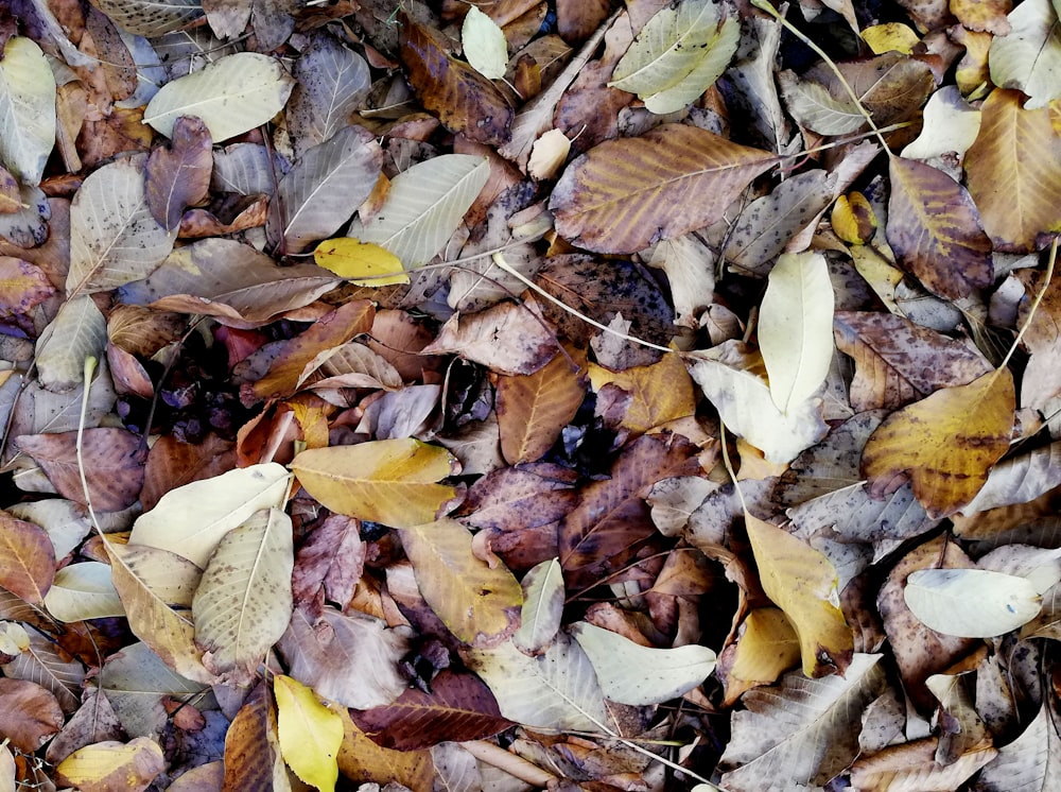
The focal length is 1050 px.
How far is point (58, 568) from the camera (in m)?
0.539
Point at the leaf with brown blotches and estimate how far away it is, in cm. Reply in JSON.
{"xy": [453, 87], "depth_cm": 52.5}
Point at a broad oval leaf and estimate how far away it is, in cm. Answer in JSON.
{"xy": [650, 188], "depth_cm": 52.9}
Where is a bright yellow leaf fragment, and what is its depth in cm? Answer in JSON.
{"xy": [378, 480], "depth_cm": 51.5}
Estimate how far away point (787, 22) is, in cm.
53.8
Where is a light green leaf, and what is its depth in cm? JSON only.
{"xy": [245, 596], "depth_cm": 51.7}
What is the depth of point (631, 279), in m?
0.537
